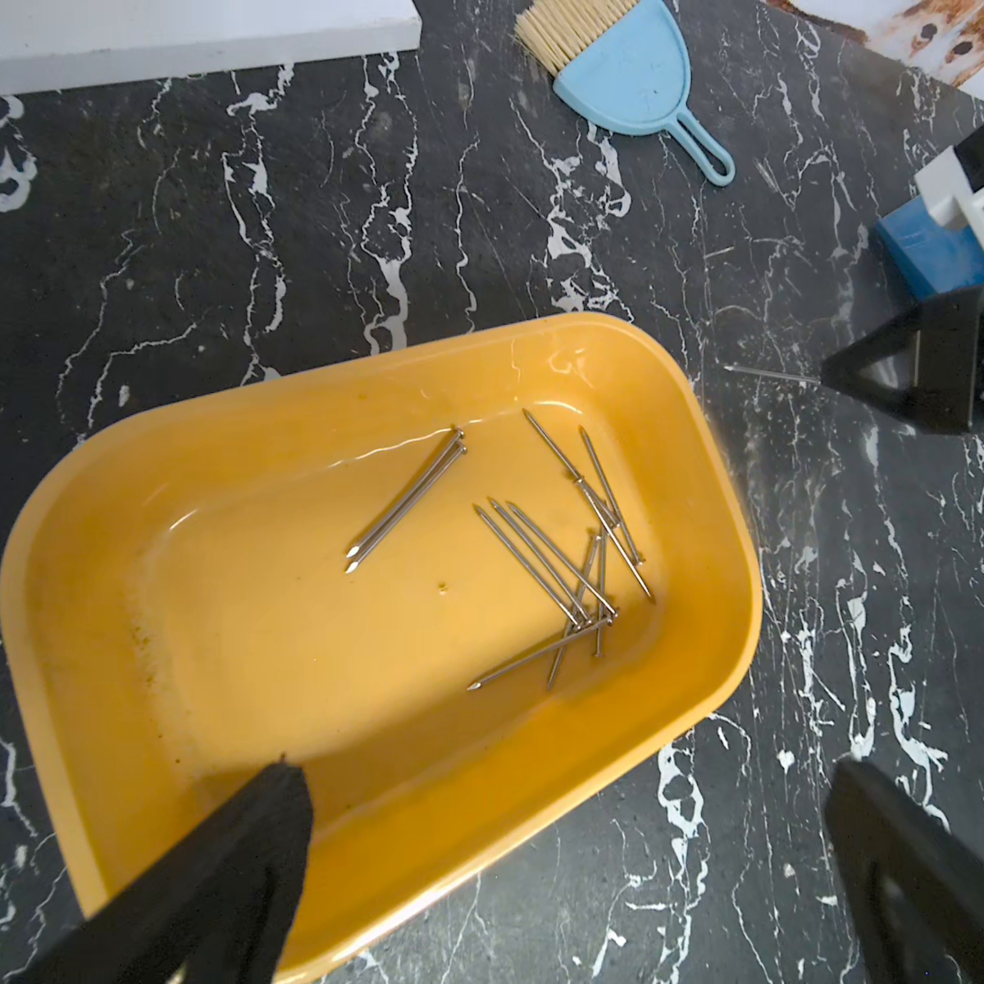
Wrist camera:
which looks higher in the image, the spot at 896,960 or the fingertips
The fingertips.
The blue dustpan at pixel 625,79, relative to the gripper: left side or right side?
Right.
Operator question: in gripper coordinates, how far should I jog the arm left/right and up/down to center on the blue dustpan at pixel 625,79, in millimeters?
35 millimeters right; 143 millimeters up.
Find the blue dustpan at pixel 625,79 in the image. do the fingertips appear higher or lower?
Lower.
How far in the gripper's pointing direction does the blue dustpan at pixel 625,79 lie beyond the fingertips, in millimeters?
~359 millimeters.
